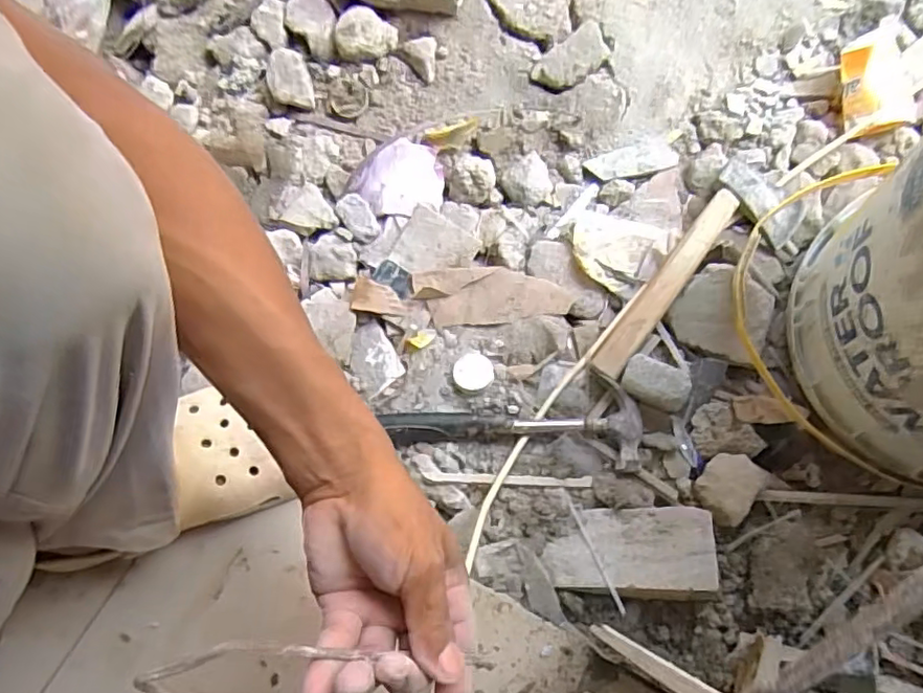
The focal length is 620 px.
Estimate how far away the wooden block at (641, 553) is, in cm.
56.3
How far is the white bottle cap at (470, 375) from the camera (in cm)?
60.9
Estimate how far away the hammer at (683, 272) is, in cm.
62.0
